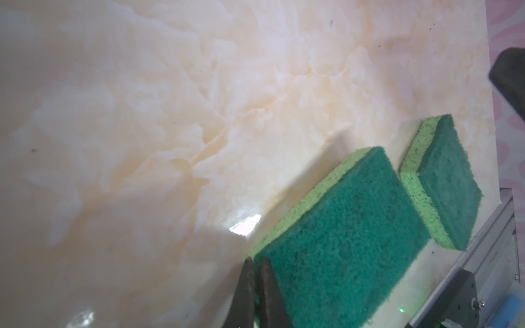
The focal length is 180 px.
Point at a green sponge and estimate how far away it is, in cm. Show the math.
Location: (438, 180)
Endpoints: (419, 129), (466, 248)
Size in pixels = √((466 - 419)² + (248 - 129)²) = 128 px
Physical size ≈ 12.4 cm
Distance = focal length · physical size / size in pixels = 180 · 12.4 / 128 = 17.4 cm
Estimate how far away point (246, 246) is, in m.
0.100
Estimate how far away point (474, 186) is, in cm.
19.7
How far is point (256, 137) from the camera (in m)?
0.102
